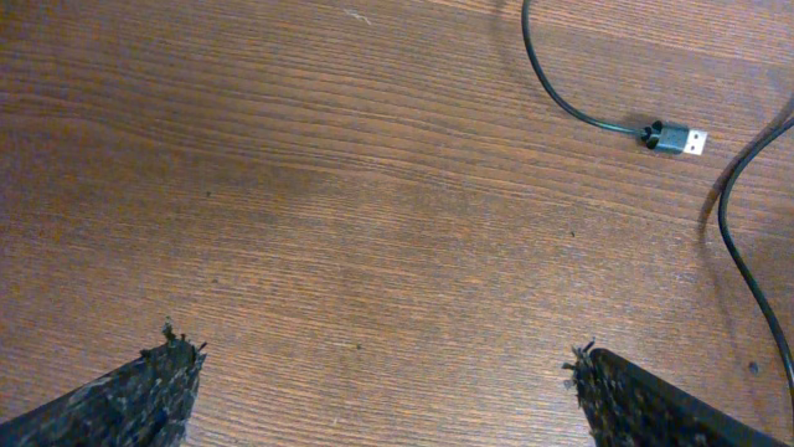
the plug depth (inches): 8
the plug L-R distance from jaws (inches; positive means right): 6
